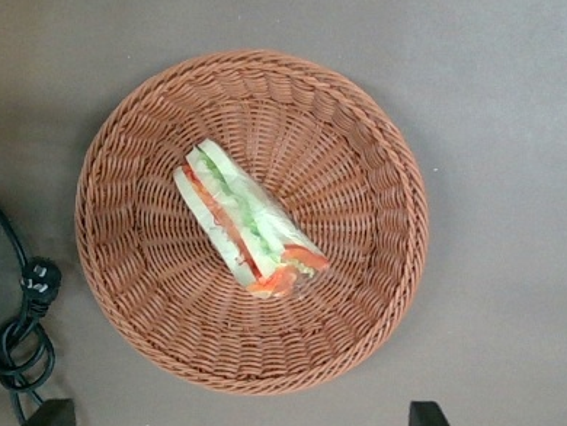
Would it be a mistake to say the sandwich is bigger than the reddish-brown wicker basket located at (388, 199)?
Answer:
yes
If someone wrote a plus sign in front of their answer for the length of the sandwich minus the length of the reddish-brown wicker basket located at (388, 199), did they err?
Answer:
yes
